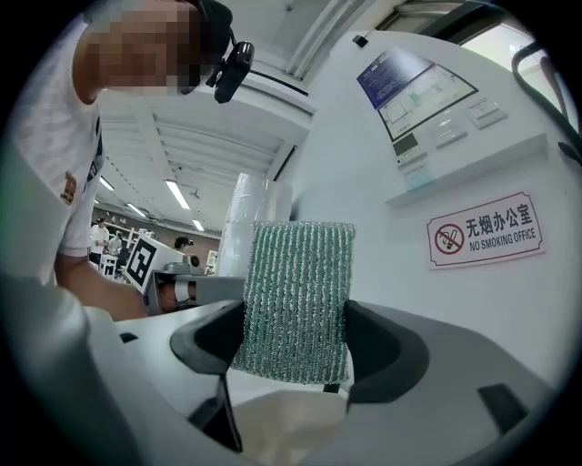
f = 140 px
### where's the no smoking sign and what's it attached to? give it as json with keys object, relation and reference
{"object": "no smoking sign", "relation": "on", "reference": "white wall"}

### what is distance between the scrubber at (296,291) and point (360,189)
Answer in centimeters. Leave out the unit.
49.1

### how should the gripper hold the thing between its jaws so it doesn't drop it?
squeeze gently but firmly from both sides

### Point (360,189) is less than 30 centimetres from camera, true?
No

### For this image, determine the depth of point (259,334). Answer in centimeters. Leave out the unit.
7.6

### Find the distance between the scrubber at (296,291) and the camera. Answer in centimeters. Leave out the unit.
8.3

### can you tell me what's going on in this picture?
a gripper with black jaws holds a green ribbed scrubber in a white-walled office, with a person in a cap leaning in on the left.

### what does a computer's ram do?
holds data temporarily while programs run

